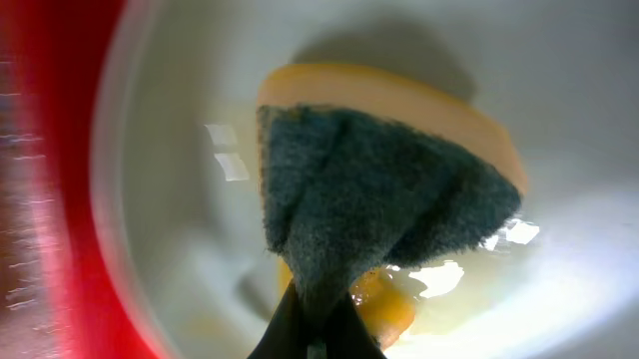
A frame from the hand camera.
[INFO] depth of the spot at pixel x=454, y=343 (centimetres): 11.9
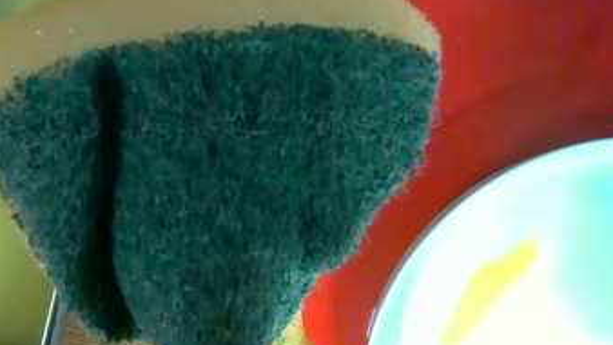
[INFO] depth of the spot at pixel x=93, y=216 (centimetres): 6.5
